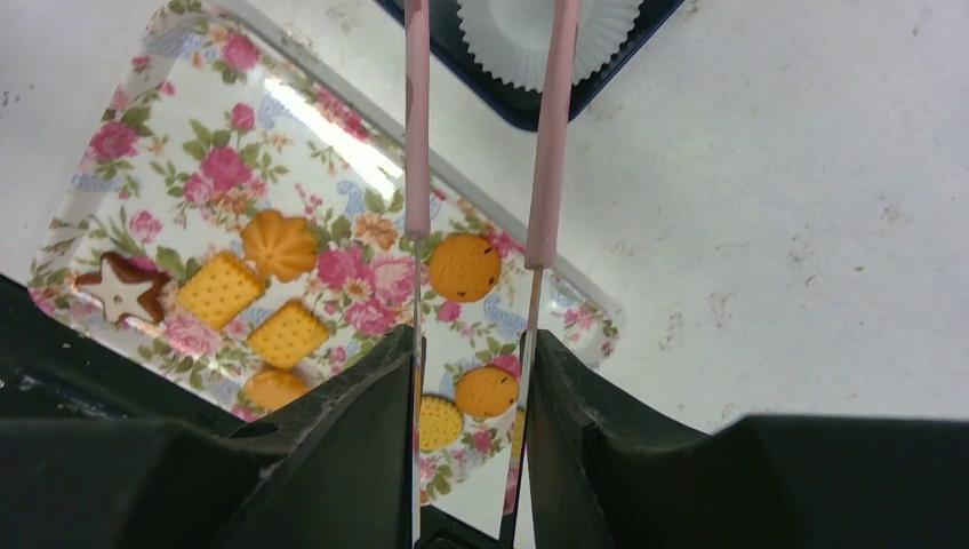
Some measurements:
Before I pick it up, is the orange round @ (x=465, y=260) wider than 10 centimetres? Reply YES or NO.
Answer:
NO
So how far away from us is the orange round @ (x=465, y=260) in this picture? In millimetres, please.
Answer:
282 millimetres
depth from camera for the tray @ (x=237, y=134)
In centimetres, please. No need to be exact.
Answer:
25 centimetres
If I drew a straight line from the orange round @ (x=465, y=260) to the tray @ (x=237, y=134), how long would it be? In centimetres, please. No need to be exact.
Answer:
14 centimetres
